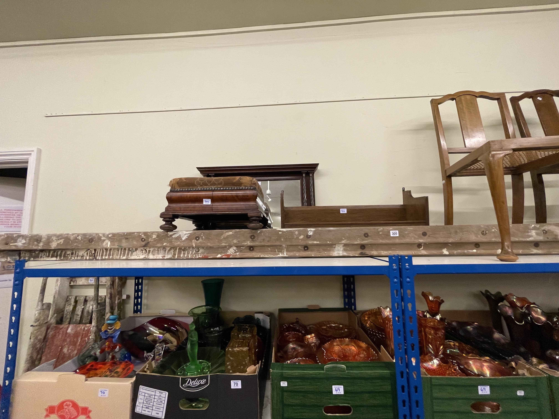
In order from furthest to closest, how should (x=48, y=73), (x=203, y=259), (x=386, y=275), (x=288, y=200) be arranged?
(x=48, y=73), (x=288, y=200), (x=203, y=259), (x=386, y=275)

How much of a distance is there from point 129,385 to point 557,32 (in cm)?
300

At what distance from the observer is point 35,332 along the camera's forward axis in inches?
48.7

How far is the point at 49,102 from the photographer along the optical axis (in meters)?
1.70

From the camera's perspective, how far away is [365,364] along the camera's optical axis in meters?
0.74

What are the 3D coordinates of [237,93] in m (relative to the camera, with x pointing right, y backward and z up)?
(-0.29, -1.64, 0.81)

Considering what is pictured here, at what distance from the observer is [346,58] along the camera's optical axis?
1.63 m

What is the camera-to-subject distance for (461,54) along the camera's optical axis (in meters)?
1.59

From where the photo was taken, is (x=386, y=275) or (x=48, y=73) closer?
(x=386, y=275)

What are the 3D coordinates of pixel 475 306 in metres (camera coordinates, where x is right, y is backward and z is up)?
(1.10, -1.33, -0.55)

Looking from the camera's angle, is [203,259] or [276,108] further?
[276,108]

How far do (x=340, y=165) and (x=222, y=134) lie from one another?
0.81m

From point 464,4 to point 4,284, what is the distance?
3.70 metres

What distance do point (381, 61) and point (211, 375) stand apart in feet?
6.49

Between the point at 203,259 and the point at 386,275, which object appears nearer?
the point at 386,275

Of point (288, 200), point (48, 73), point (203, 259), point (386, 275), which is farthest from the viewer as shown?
point (48, 73)

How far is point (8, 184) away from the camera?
1966mm

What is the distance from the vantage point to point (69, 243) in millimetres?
1079

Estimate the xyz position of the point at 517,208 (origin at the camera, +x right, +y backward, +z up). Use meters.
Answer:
(1.28, -1.27, 0.00)

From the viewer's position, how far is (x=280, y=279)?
141cm

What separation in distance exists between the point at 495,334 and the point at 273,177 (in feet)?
4.28

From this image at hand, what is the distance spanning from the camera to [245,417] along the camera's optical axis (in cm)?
72

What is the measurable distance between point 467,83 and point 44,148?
289 centimetres
